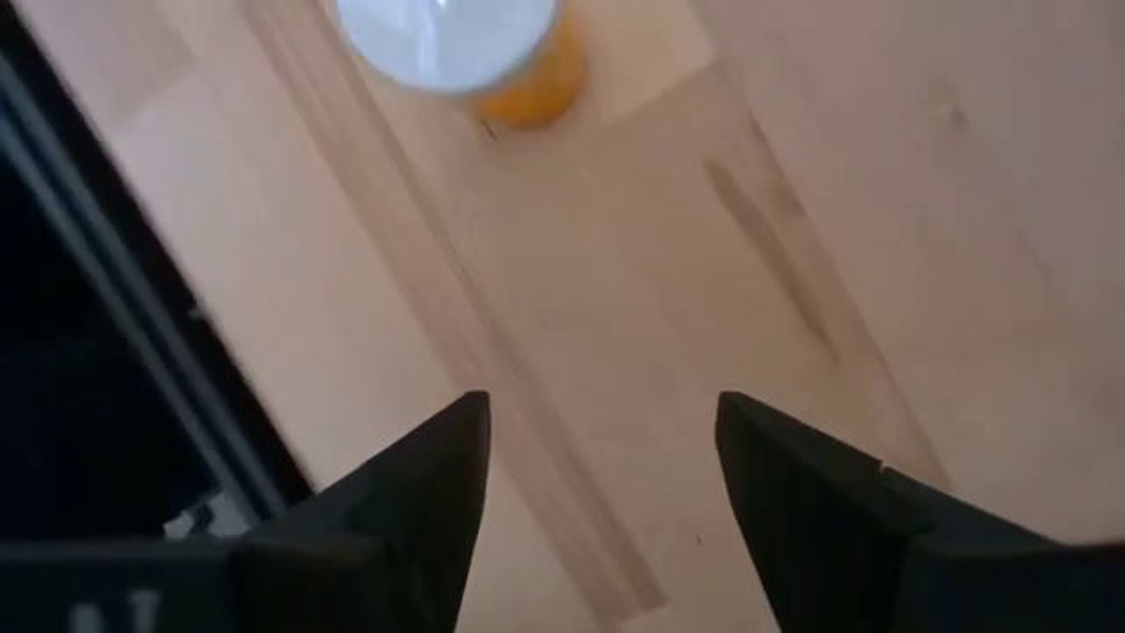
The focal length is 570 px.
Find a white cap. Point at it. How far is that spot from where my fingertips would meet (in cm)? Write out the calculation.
Where the fingertips would meet: pixel (614, 410), depth: about 10.9 cm
White cap: pixel (447, 46), depth: about 10.2 cm
Ahead = object depth - fingertip depth = 10.2 - 10.9 = -0.7 cm
Right of the fingertips: about -3.1 cm
Down from the fingertips: about -6.6 cm
Total distance = sqrt(ahead^2 + right^2 + down^2) = sqrt((-0.7)^2 + (-3.1)^2 + (-6.6)^2) = 7.3 cm
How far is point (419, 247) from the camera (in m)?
0.179
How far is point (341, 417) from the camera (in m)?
0.192
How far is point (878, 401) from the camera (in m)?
0.163
